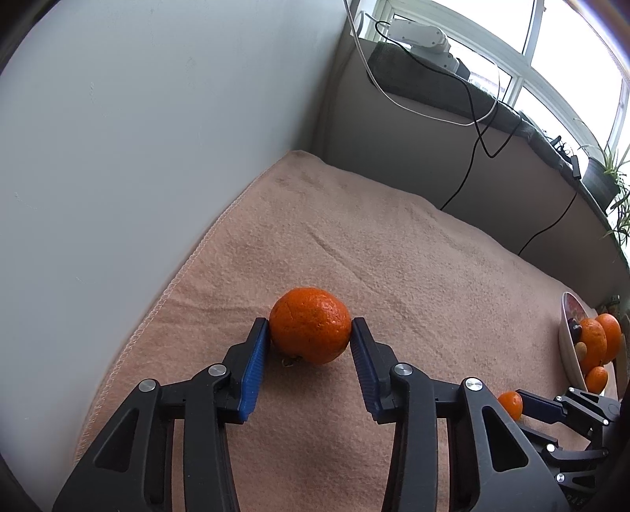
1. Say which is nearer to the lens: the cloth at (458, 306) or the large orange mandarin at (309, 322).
The large orange mandarin
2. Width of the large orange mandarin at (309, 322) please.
~3.8 centimeters
